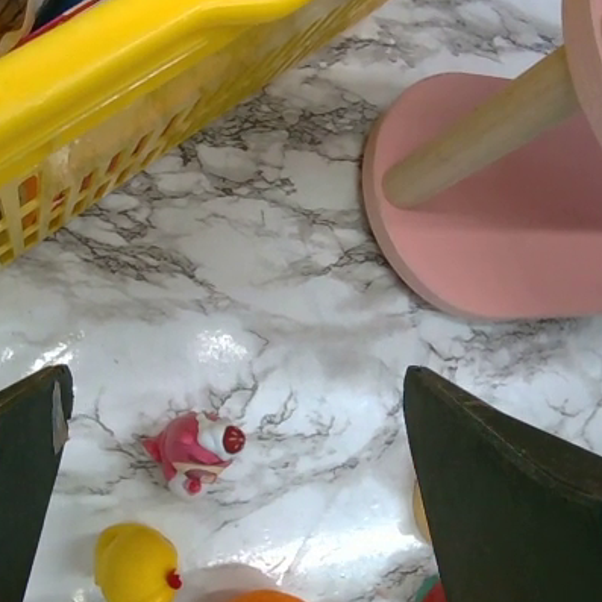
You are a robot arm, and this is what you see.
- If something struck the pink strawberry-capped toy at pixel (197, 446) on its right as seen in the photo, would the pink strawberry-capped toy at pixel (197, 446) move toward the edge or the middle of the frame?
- the edge
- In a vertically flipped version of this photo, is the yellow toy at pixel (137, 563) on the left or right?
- left
